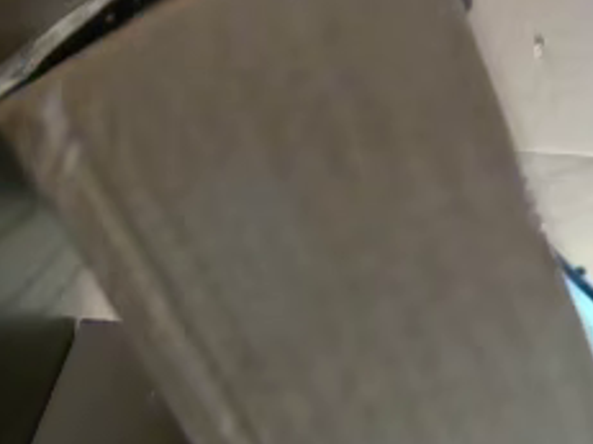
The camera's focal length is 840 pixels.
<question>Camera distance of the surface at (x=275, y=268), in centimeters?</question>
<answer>8.6cm.</answer>
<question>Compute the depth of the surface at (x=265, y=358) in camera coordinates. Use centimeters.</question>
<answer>8.7cm.</answer>
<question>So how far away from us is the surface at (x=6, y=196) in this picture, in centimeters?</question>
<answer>18.5cm.</answer>
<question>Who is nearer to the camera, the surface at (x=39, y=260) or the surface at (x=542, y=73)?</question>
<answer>The surface at (x=39, y=260).</answer>
